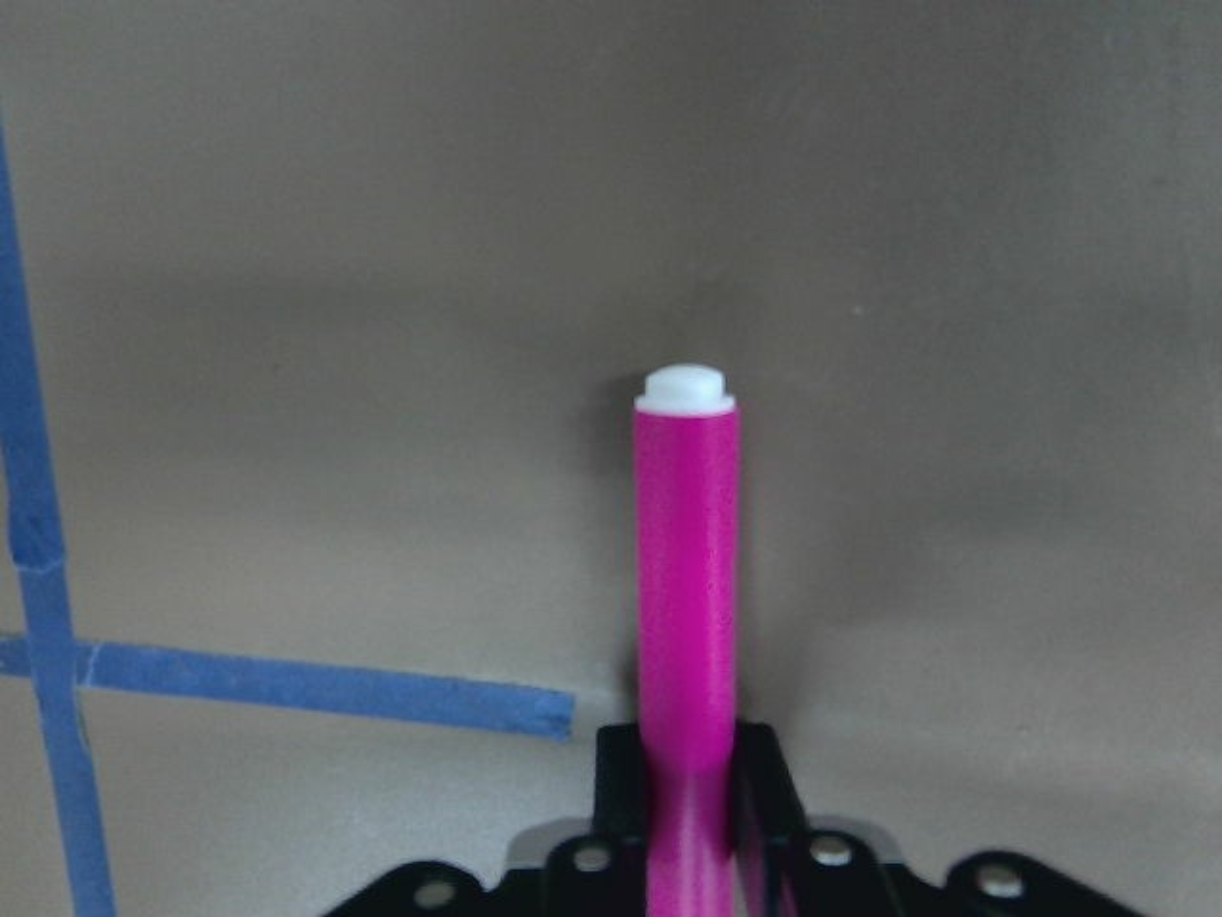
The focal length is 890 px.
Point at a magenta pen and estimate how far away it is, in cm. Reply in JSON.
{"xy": [684, 421], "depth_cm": 13.2}
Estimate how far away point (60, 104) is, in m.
0.143
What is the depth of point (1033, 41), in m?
0.123
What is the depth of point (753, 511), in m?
0.147
